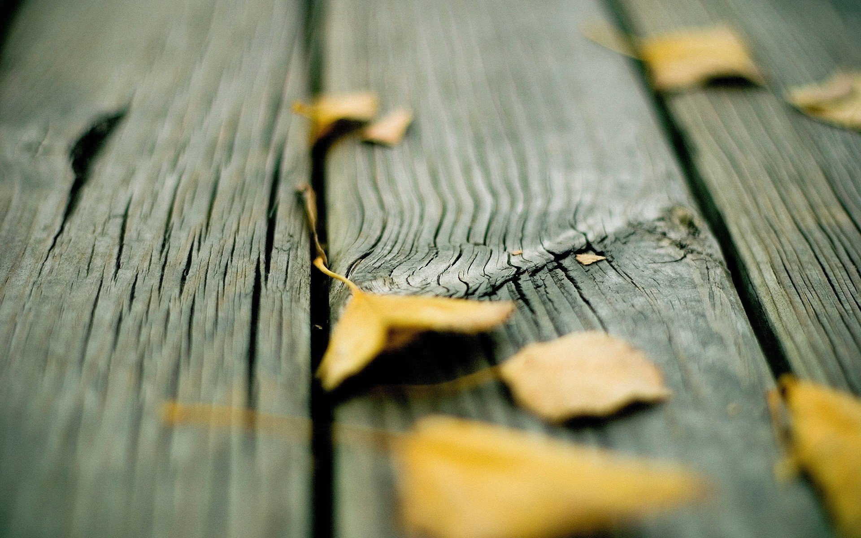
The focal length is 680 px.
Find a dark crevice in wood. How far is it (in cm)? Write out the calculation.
Pixel: (85, 162)
Endpoints: (45, 257), (125, 107)
Apparent size = sqrt((125 - 45)**2 + (257 - 107)**2) = 170 px
Real size ~ 5.7 cm
Distance from the camera = focal length * real size / apparent size = 680 * 5.7 / 170 = 22.8 cm
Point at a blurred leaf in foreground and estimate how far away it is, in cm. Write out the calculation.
Pixel: (582, 377)
Endpoints: (501, 375), (663, 377)
Apparent size = sqrt((663 - 501)**2 + (377 - 375)**2) = 162 px
Real size ~ 3.5 cm
Distance from the camera = focal length * real size / apparent size = 680 * 3.5 / 162 = 14.7 cm
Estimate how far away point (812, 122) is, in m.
0.245
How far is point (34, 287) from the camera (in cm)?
17.6
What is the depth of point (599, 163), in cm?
22.7
